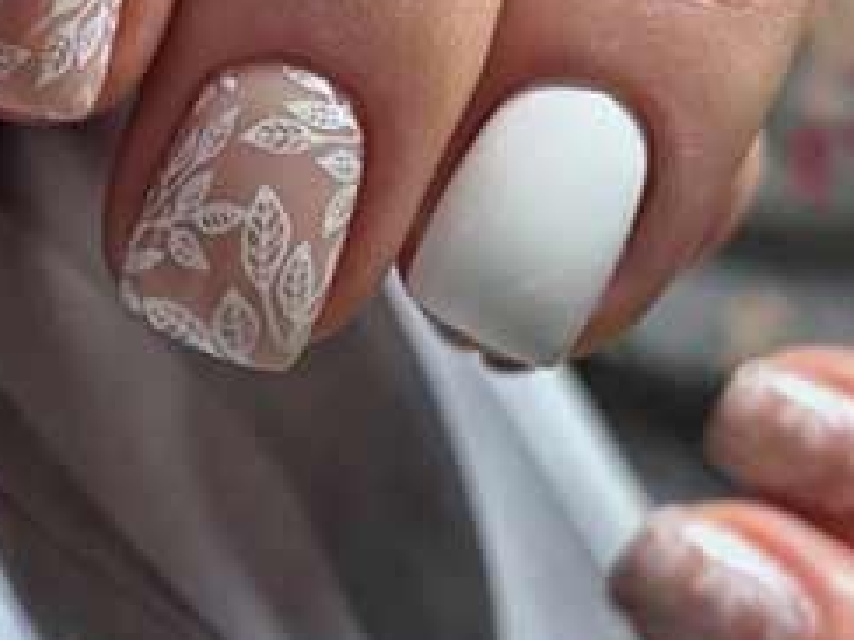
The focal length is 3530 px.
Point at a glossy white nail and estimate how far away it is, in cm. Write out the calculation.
Pixel: (533, 225)
Endpoints: (474, 344), (600, 96)
Apparent size = √((600 − 474)² + (344 − 96)²) = 278 px
Physical size ≈ 1.2 cm
Depth = focal length × physical size ÷ apparent size = 3530 × 1.2 ÷ 278 = 15.2 cm
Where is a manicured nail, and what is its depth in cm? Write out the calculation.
Pixel: (250, 218)
Endpoints: (201, 351), (302, 71)
Apparent size = √((302 − 201)² + (351 − 71)²) = 298 px
Physical size ≈ 1.2 cm
Depth = focal length × physical size ÷ apparent size = 3530 × 1.2 ÷ 298 = 14.2 cm
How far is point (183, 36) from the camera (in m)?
0.147
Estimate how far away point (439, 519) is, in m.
0.174
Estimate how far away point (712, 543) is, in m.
0.171
